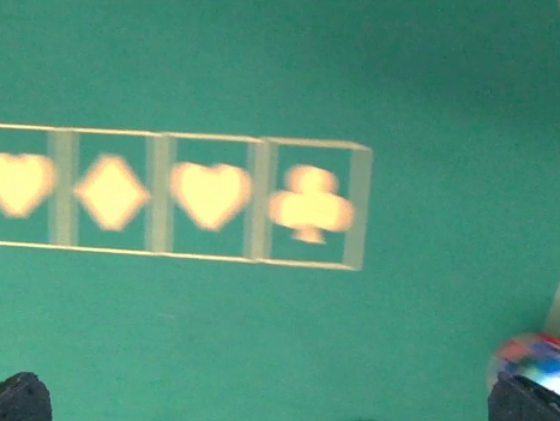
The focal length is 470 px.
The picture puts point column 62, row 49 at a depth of 20.6 cm.
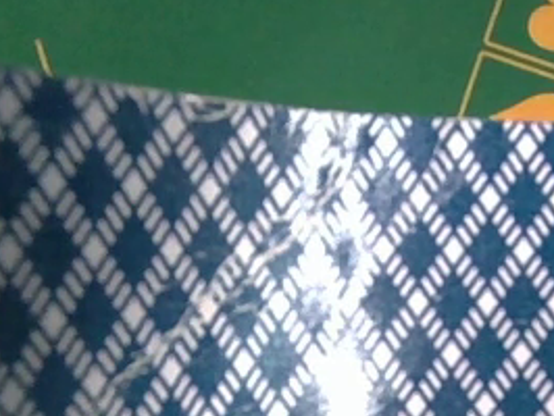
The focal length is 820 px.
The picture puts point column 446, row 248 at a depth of 4.9 cm.
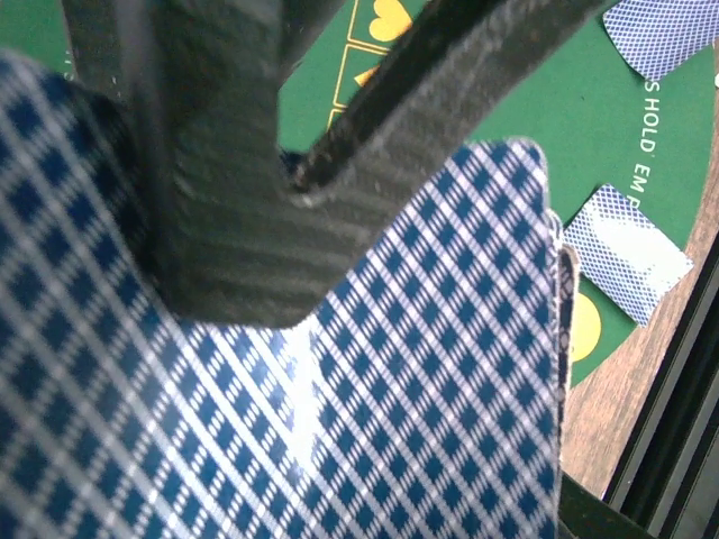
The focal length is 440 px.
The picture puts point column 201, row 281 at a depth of 3.9 cm.
